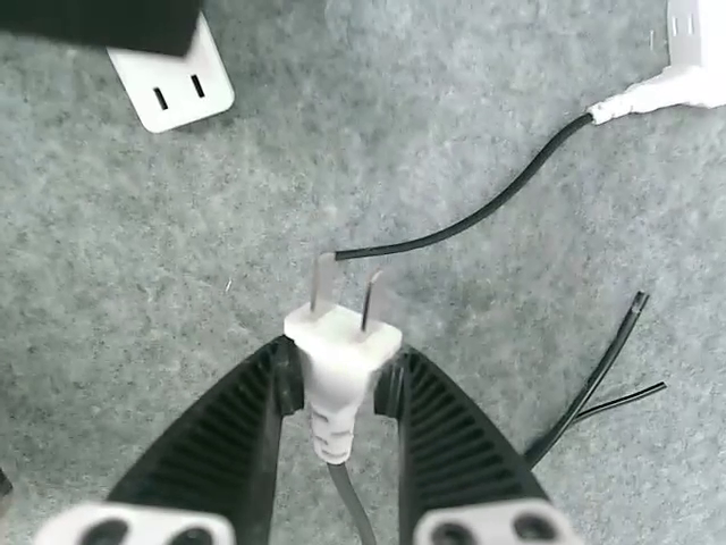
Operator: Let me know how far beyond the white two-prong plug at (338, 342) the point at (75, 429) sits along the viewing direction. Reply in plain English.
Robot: The point at (75, 429) sits 9.9 cm further back.
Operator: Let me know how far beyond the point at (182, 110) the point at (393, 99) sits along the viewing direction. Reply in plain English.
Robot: The point at (393, 99) sits 3.2 cm further back.
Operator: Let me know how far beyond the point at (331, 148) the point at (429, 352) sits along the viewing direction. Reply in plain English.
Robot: The point at (429, 352) sits 4.3 cm further back.
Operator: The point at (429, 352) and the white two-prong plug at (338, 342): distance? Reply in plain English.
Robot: That's roughly 13.4 cm.
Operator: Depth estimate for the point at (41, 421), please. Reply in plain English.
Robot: Close to 20.6 cm.
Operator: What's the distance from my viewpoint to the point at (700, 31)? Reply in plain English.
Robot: It's 18.6 cm away.
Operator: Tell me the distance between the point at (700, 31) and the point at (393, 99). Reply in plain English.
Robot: Looks like 11.5 cm.
